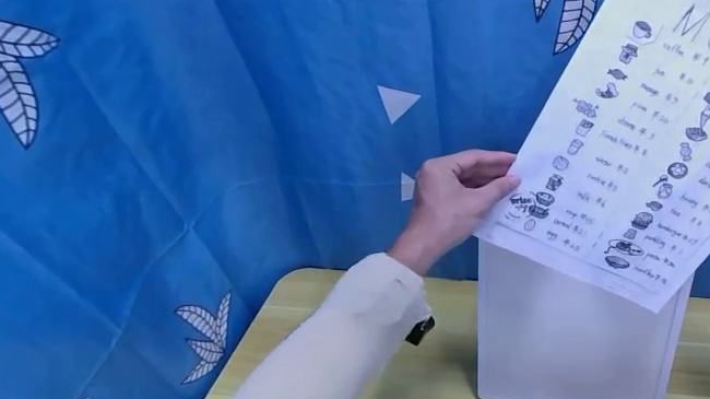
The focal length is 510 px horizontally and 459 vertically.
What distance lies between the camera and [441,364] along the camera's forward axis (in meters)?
0.694

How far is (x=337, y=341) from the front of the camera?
37.1cm

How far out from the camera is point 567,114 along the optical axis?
42.6 centimetres

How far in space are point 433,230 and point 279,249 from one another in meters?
0.524

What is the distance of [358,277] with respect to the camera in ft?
1.307

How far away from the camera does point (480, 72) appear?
564 mm

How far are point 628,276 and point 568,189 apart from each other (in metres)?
0.117

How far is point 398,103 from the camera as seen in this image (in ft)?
2.038

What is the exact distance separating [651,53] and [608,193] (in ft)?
0.452

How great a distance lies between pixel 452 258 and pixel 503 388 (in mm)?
210

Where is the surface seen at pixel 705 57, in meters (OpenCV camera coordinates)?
(0.275, -0.129, 0.364)

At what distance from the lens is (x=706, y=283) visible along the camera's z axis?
0.669 meters

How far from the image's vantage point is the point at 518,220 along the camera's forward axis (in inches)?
18.60

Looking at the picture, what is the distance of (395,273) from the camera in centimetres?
39.1

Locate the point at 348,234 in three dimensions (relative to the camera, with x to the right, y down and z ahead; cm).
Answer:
(-1.0, 6.1, 82.5)

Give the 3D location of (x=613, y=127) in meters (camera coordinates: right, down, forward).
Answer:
(0.221, -0.072, 0.415)
